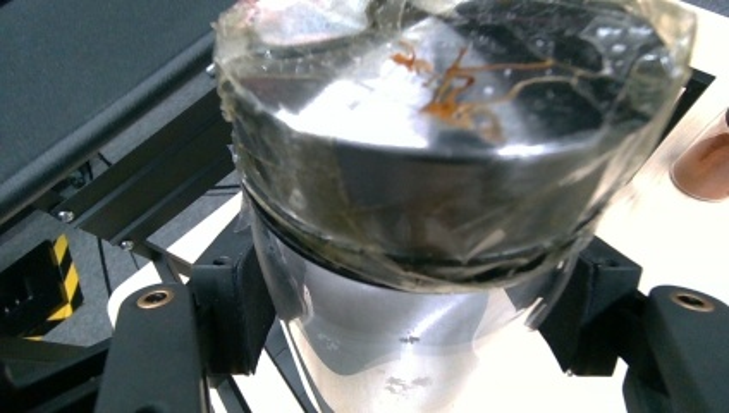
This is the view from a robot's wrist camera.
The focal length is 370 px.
Which is closest to the camera between pixel (686,305) and pixel (95,302)? pixel (686,305)
How far away from the viewer does pixel (585,326) sit? I need it in inches. approx. 2.9 inches
From this vantage point, how far off is pixel (427,332)? I need it in inches. approx. 2.6 inches
Work out how far pixel (707,345) is from the camera's viewpoint. I need it in inches. approx. 2.2 inches
I need to know: is pixel (169,372) over 5 inches from the camera? Write 1 for yes and 0 for no. 0
What's the camera's distance to pixel (36,317)? I need it in inches. approx. 46.6 inches
